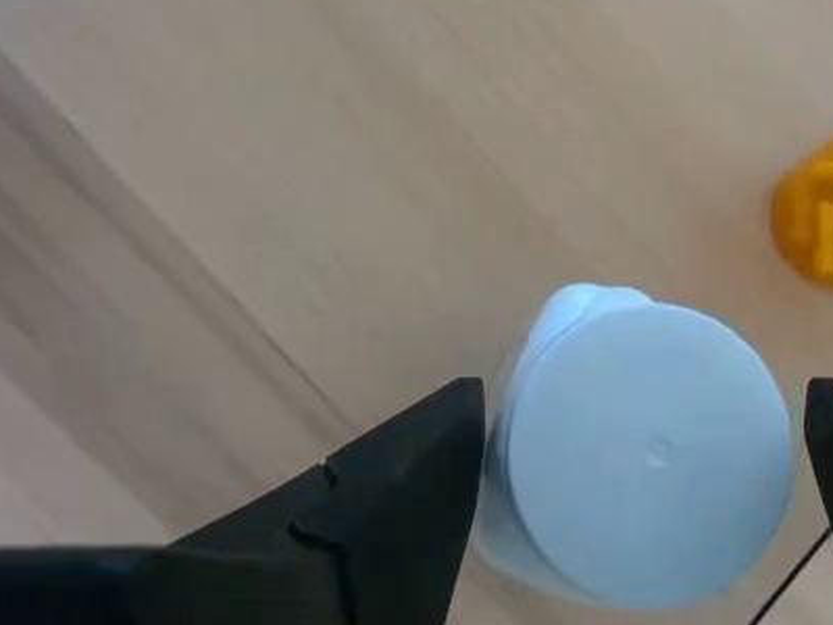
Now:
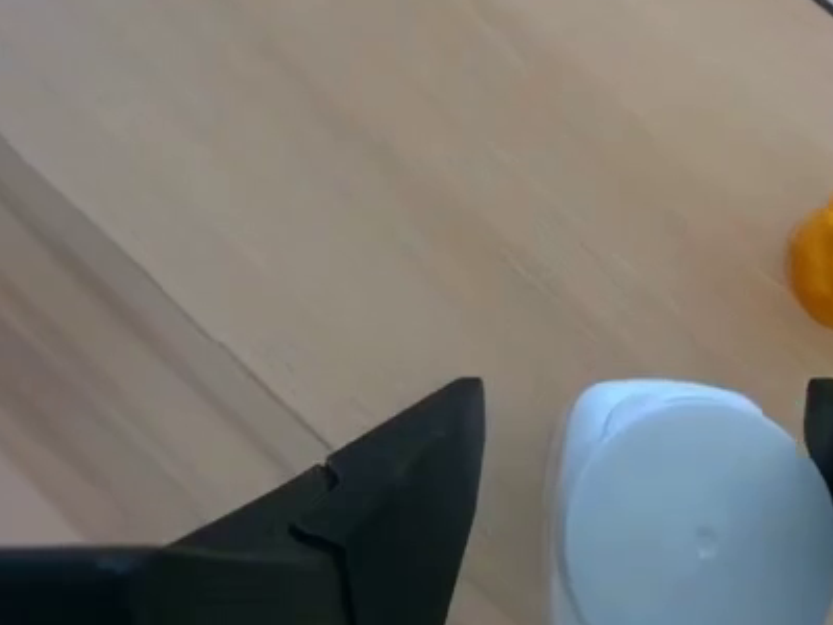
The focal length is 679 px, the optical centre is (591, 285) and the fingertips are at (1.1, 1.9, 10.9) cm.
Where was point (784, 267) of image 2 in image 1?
[764, 215]
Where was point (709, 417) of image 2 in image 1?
[682, 327]
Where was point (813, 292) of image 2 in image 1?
[793, 240]
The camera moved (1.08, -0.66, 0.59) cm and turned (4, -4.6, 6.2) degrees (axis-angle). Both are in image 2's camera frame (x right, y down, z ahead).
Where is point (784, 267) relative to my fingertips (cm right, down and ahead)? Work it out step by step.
In image 1: (764, 215)
Lens distortion: small
With the camera's turn undone = (764, 215) rotated by (-4, 4.6, -6.2) degrees = (816, 240)
Shift in x = 816 - 784 = 32 px
Pixels from centre = 816 - 591 = 225 px
Depth = (focal length * move right - pixels from centre * move ahead) / shift = (679 * 1.08 - 225 * 0.59) / 32 = (733.32 - 132.75) / 32 = 600.57 / 32 = 18.8 cm
Right of the camera = (x - centre x) * depth / focal length = (784 - 591) * 18.8 / 679 = 5.3 cm
Down from the camera = (y - centre y) * depth / focal length = (267 - 285) * 18.8 / 679 = -0.5 cm
Offset = (right, down, depth) - fingertips = (5.3, -0.5, 18.8) - (1.1, 1.9, 10.9) = (4.2, -2.4, 7.9) cm
Would the fingertips close on that exact spot? no
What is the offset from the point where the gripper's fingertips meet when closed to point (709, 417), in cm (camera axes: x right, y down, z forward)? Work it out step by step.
In image 1: (682, 327)
Lens distortion: small
With the camera's turn undone = (682, 327) rotated by (-4, 4.6, -6.2) degrees = (746, 362)
Shift in y = 362 - 417 = -55 px
Pixels from centre = 362 - 285 = 77 px
Depth = (focal length * move down - pixels from centre * move ahead) / shift = (679 * (-0.66) - 77 * 0.59) / (-55) = (-448.14 - 45.43) / (-55) = -493.57 / (-55) = 9.0 cm
Right of the camera = (x - centre x) * depth / focal length = (709 - 591) * 9.0 / 679 = 1.6 cm
Down from the camera = (y - centre y) * depth / focal length = (417 - 285) * 9.0 / 679 = 1.7 cm
Offset = (right, down, depth) - fingertips = (1.6, 1.7, 9.0) - (1.1, 1.9, 10.9) = (0.5, -0.2, -1.9) cm
Would the fingertips close on that exact spot? yes
